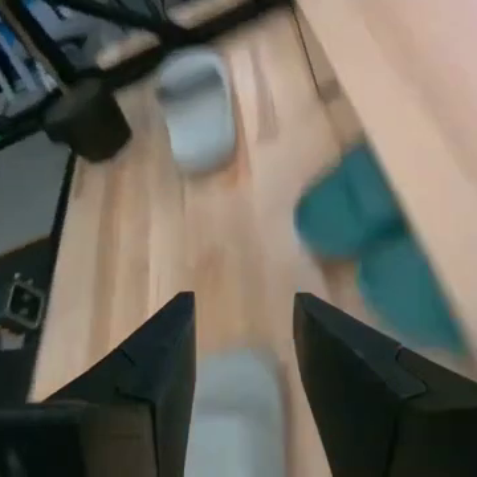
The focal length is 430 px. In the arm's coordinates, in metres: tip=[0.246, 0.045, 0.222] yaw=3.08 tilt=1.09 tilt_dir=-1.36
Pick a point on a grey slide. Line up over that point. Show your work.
Grey slide: at (236, 411)
Going straight down, the gripper lands at: (344, 407)
Error right in the picture: about -0.094 m
Error up in the picture: about 0.037 m
Picture right, in the arm's axes = (cos(yaw), sin(yaw)) = (cos(3.08), sin(3.08)) = (-0.998, 0.062)
Picture up, in the arm's axes = (-sin(yaw), cos(yaw)) = (-0.062, -0.998)
Move = error right * picture right + error up * picture up = -0.094 * (-0.998, 0.062) + 0.037 * (-0.062, -0.998) = (0.092, -0.043) m
New position = tip + move = (0.246, 0.045) + (0.092, -0.043) = (0.338, 0.002) m
Length of the move = sqrt(0.092^2 + (-0.043)^2) = 0.102 m
Lined up to begin with (within 0.02 m)? 0.102 >= 0.02, so no
